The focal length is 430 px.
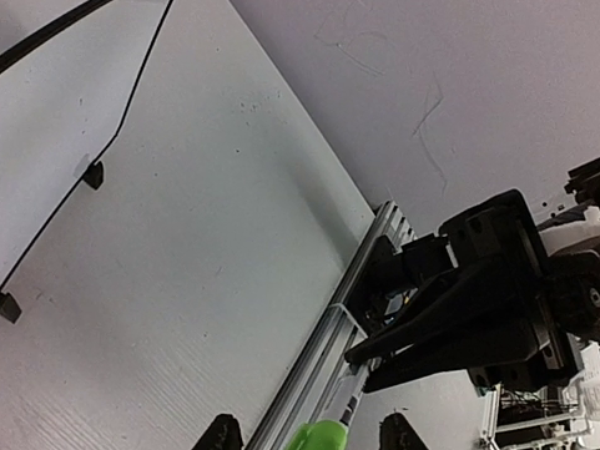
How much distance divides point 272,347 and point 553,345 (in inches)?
14.21

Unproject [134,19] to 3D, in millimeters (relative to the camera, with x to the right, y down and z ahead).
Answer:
(-111, -135, 245)

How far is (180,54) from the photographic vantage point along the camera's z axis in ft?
1.810

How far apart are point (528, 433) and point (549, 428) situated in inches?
7.53

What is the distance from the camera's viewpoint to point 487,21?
0.588 meters

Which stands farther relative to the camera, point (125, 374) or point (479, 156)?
point (479, 156)

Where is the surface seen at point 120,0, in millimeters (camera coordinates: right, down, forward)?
(-103, -126, 204)

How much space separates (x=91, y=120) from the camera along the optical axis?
29.7 cm

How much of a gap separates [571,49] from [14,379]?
822mm

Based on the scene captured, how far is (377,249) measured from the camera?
71.8 cm

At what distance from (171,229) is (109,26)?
10.20 inches

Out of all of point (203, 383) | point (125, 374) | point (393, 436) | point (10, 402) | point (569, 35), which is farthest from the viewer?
point (569, 35)

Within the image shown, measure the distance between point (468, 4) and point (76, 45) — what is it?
2.021ft

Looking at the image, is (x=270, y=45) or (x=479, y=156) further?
(x=270, y=45)

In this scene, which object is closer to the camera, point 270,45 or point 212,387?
point 212,387

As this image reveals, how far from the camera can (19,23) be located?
36.3cm

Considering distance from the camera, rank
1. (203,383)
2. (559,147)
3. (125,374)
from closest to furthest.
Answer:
(125,374) < (203,383) < (559,147)

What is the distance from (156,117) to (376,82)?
0.408 metres

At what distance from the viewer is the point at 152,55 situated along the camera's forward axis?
0.510 metres

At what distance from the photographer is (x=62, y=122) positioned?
0.241 meters

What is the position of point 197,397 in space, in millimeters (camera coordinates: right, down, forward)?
(-102, 170, 389)

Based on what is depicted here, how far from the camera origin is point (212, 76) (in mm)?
588

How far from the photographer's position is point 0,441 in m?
0.238
